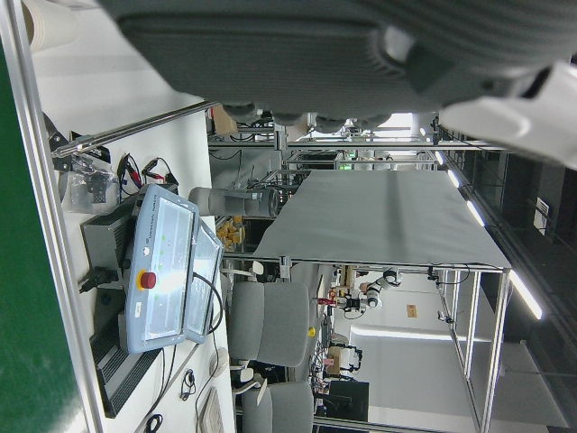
camera distance: the spot at pixel (178,357) less than the spot at pixel (319,38)? (yes/no)
No.
Which one is closer to the lens, the spot at pixel (32,235) or the spot at pixel (339,243), in this image?
The spot at pixel (32,235).
Which one is less deep in the scene, the spot at pixel (120,270) or the spot at pixel (454,23)?
The spot at pixel (454,23).
Taking 10 centimetres as the threshold, is the spot at pixel (475,70) beyond it from the camera? (yes/no)
No.
